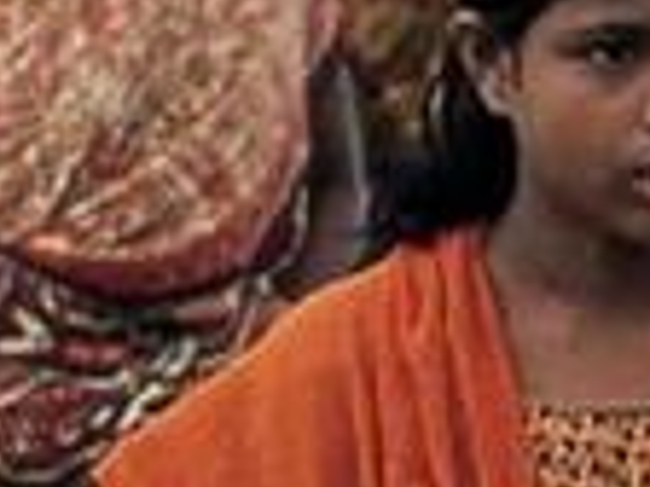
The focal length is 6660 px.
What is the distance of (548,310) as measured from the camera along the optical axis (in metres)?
3.40

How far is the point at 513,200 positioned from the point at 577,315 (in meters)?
0.07

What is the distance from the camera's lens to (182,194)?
405 cm

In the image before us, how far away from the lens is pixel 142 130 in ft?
13.2

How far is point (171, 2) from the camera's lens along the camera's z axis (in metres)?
4.04

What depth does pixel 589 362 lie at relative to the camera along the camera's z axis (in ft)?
11.1

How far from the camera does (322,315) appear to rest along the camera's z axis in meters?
3.37

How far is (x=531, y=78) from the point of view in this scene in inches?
132

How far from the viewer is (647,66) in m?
3.34

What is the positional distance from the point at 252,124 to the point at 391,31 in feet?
3.96

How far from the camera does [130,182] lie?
404cm

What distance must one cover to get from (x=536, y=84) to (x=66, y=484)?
850 millimetres

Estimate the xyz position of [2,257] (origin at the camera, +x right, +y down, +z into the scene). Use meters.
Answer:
(-0.20, 0.01, 4.08)

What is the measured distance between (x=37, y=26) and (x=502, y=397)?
0.76 metres

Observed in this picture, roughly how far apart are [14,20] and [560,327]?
720mm

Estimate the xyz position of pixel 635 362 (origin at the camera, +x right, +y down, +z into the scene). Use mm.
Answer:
(158, 61, 3387)

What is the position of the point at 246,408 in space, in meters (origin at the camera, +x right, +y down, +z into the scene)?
(-0.04, 0.08, 3.35)
